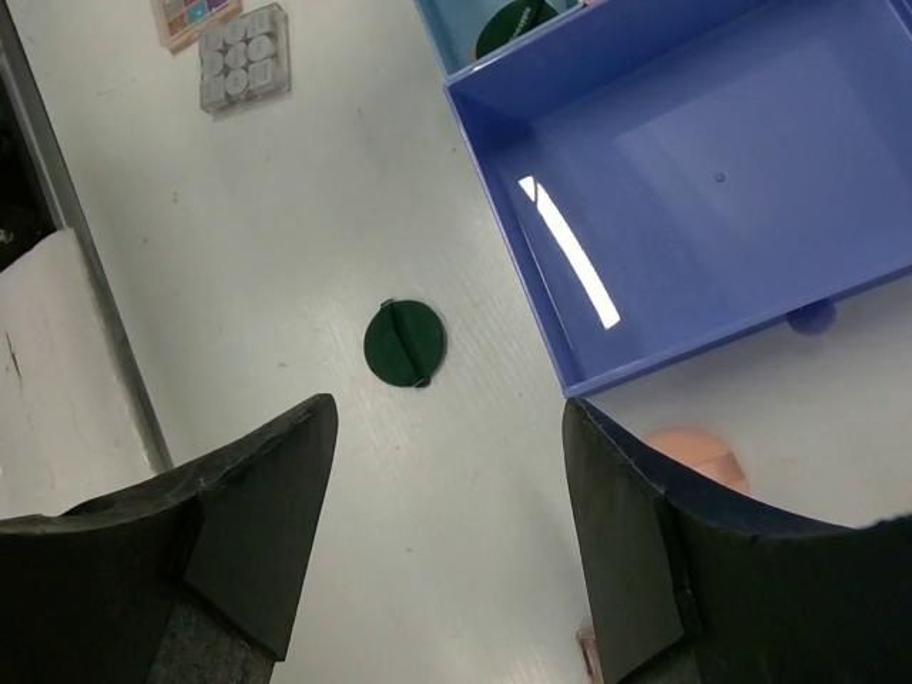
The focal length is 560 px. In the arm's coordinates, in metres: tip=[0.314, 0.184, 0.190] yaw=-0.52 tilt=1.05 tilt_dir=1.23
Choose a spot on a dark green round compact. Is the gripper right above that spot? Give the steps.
Dark green round compact: pixel (406, 335)
Going straight down, the gripper lands at: (549, 418)
Error right in the image ~ -0.085 m
Error up in the image ~ 0.049 m
Image right, in the arm's axes = (cos(yaw), sin(yaw)) = (cos(-0.52), sin(-0.52)) = (0.868, -0.497)
Image up, in the arm's axes = (-sin(yaw), cos(yaw)) = (0.497, 0.868)
Move = error right * image right + error up * image up = -0.085 * (0.868, -0.497) + 0.049 * (0.497, 0.868) = (-0.049, 0.085) m
Goal = tip + move = (0.314, 0.184) + (-0.049, 0.085) = (0.265, 0.269) m
Distance to move = sqrt((-0.049)**2 + 0.085**2) = 0.098 m
Lined up (within 0.02 m)? 0.098 >= 0.02, so no
